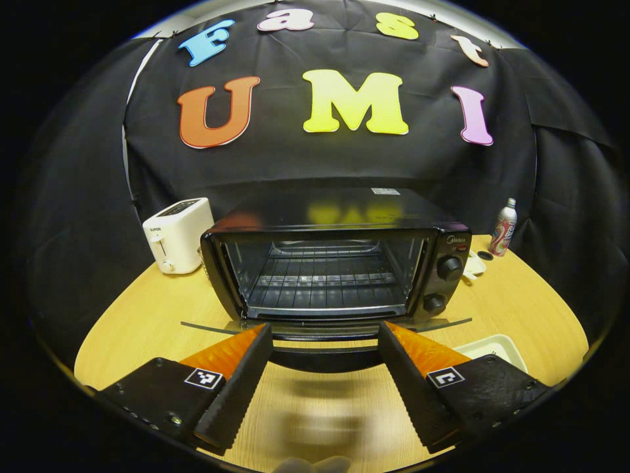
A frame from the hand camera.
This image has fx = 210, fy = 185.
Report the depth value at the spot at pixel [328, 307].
27.8 cm.

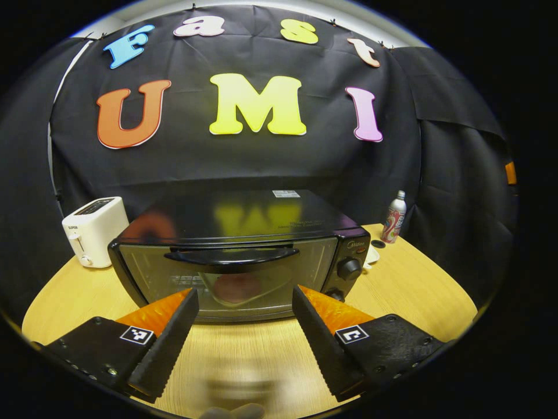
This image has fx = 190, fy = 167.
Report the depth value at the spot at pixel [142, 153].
43.8 cm.

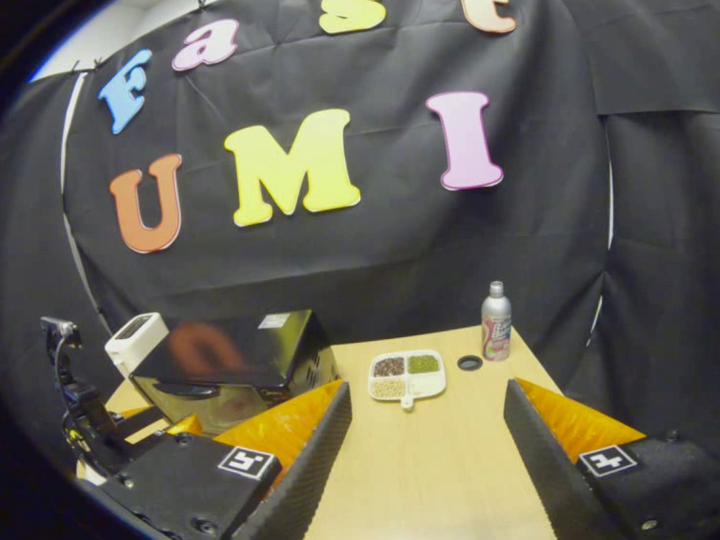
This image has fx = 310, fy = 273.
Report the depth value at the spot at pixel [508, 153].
64.8 cm.

